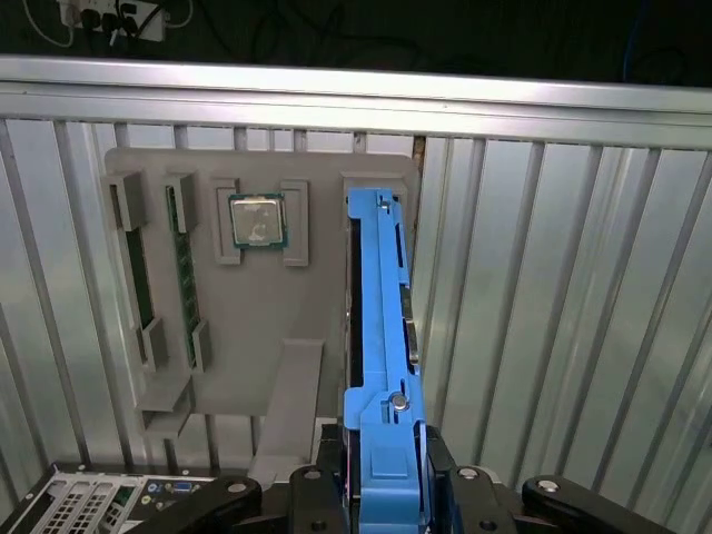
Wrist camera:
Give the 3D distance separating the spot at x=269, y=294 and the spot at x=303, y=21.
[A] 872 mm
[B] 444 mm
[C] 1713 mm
[A] 872 mm
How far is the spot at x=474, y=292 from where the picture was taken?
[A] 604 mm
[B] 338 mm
[B] 338 mm
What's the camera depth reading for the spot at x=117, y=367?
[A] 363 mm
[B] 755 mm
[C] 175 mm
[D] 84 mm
[A] 363 mm
